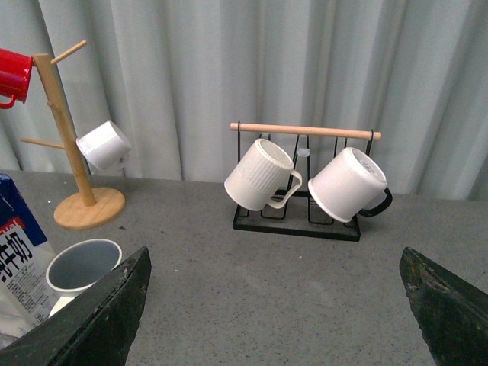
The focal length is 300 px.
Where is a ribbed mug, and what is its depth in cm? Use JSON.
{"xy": [261, 178], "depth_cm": 47.5}
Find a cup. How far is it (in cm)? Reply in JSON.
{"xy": [82, 267], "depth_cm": 38.5}
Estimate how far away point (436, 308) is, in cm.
8.2
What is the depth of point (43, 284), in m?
0.355
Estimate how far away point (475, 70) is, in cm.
55.1
